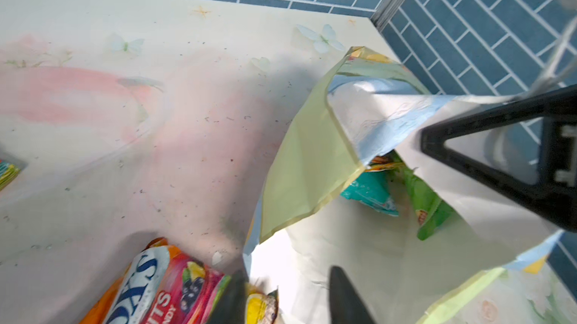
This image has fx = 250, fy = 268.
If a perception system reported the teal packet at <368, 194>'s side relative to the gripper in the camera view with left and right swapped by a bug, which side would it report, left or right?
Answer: left
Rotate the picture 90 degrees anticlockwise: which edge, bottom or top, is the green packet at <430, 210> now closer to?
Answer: top
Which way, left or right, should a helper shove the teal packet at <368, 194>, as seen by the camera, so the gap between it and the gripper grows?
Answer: right
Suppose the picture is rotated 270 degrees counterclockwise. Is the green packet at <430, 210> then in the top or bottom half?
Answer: bottom
